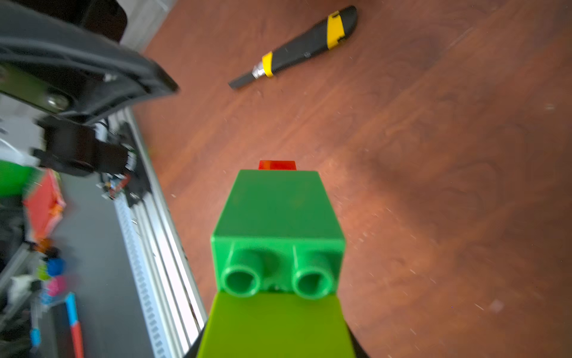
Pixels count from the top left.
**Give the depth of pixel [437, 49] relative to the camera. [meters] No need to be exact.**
0.23 m

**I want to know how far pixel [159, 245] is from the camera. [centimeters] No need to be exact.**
39 cm

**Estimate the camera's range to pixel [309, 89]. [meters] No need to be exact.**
0.29 m

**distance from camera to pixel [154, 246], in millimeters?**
391 mm

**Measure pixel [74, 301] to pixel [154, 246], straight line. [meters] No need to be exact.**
0.32 m

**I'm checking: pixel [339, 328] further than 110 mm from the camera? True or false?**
False

